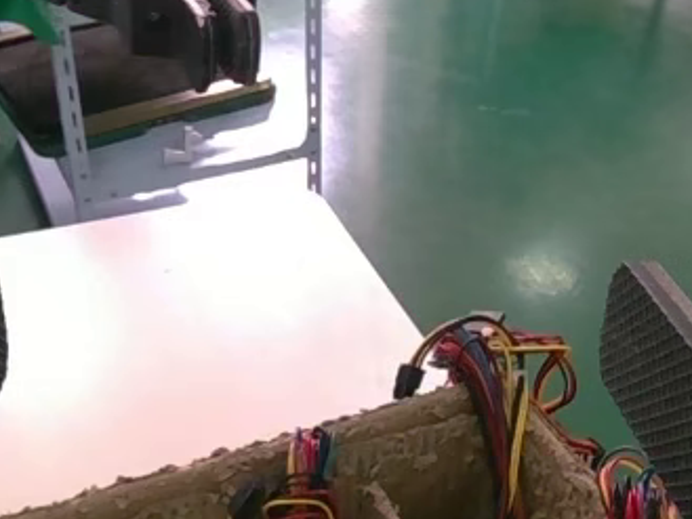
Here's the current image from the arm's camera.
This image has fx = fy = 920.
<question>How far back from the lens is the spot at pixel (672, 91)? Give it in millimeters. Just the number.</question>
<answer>2943</answer>
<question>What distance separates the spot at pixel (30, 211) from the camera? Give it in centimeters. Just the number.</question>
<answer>227.6</answer>
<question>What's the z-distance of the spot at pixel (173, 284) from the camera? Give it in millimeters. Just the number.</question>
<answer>1003</answer>
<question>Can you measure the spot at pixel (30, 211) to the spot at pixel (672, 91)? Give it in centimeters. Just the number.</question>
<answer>196.6</answer>
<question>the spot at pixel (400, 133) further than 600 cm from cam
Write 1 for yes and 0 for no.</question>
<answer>0</answer>
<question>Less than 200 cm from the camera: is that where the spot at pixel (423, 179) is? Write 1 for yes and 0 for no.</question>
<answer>0</answer>
